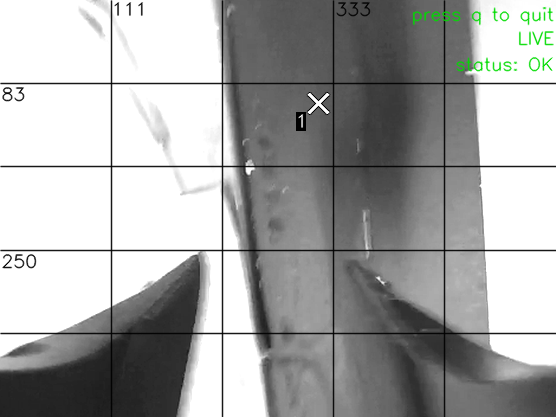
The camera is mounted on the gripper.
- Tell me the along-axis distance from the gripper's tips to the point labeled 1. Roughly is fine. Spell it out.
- ten centimetres
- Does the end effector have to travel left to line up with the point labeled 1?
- nope
